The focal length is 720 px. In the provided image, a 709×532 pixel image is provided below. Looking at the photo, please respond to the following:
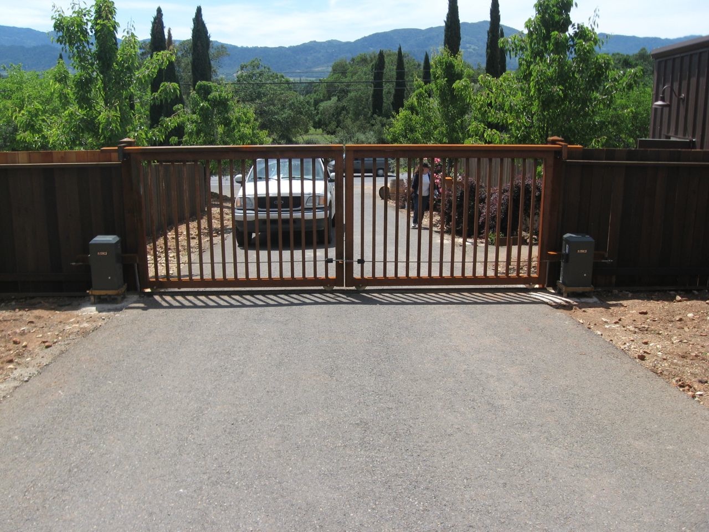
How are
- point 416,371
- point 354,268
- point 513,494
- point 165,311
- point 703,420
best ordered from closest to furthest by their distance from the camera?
1. point 513,494
2. point 703,420
3. point 416,371
4. point 165,311
5. point 354,268

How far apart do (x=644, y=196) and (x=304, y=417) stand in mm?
6056

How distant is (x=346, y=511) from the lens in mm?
3990

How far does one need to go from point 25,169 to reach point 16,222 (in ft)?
2.25

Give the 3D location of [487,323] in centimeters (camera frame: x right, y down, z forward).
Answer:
(146, 63, 786)

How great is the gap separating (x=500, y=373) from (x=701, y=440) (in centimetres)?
175

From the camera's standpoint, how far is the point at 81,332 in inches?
299

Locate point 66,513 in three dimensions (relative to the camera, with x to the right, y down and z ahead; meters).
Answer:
(-1.60, 1.37, 3.98)

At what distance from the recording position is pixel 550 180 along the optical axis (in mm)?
9188

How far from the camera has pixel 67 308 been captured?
8672 mm

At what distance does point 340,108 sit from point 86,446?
69.9m

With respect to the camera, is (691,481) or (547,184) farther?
(547,184)

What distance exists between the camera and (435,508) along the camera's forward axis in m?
4.03

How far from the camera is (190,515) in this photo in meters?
3.96

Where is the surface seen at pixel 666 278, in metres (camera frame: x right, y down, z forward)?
(4.11, 0.16, 9.48)

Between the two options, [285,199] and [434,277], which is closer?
[434,277]

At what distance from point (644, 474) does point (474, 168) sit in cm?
1566

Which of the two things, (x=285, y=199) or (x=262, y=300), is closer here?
(x=262, y=300)

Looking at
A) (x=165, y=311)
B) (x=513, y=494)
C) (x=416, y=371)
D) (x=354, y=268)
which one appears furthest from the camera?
(x=354, y=268)

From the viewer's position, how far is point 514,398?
223 inches

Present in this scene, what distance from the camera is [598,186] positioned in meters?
9.21

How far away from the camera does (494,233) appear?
1530 cm

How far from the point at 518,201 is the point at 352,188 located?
22.4 ft
